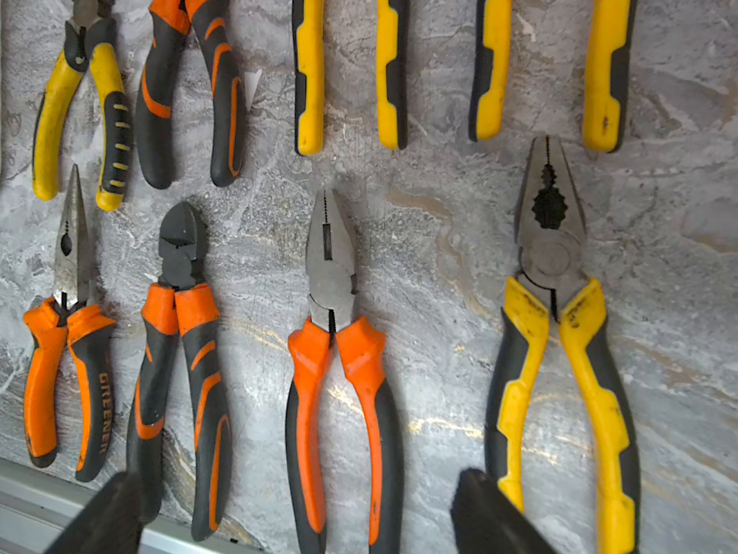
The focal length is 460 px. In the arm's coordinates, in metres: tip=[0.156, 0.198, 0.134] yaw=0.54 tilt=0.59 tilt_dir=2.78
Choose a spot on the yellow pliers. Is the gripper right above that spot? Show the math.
Yellow pliers: pixel (620, 10)
Spot straight below the gripper: (413, 350)
Gap right in the picture: about 0.075 m
Gap up in the picture: about 0.124 m
Picture right, in the arm's axes = (cos(yaw), sin(yaw)) = (cos(0.54), sin(0.54)) = (0.858, 0.514)
Picture up, in the arm's axes = (-sin(yaw), cos(yaw)) = (-0.514, 0.858)
Move = gap right * picture right + gap up * picture up = 0.075 * (0.858, 0.514) + 0.124 * (-0.514, 0.858) = (0.001, 0.145) m
Target = tip + move = (0.156, 0.198) + (0.001, 0.145) = (0.157, 0.343) m
Length of the move = sqrt(0.001^2 + 0.145^2) = 0.145 m
Lined up (within 0.02 m)? 0.145 >= 0.02, so no
